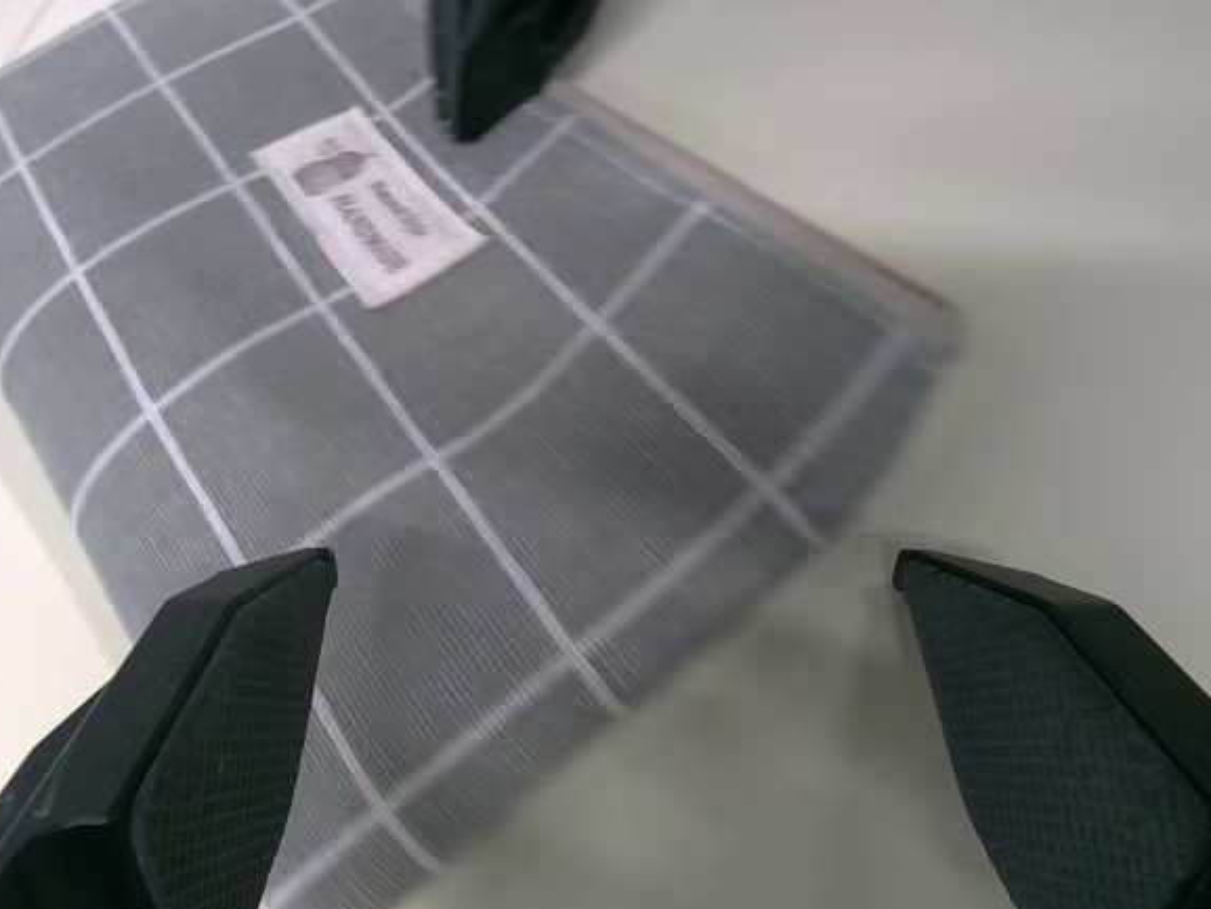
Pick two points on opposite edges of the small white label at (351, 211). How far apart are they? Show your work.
Real span ≈ 2.2 cm
Edge pixels: (318, 237), (410, 168)
Apparent span = √((410 − 318)² + (237 − 168)²) = 115 px
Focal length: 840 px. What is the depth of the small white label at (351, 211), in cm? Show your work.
Distance from the camera = focal length × real span ÷ apparent span = 840 × 2.2 ÷ 115 = 16.1 cm
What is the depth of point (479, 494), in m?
0.12
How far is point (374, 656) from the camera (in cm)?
11.2
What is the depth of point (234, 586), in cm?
8.2
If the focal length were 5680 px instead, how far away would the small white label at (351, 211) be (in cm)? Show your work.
Distance from the camera = focal length × real span ÷ apparent span = 5680 × 2.2 ÷ 115 = 108.7 cm
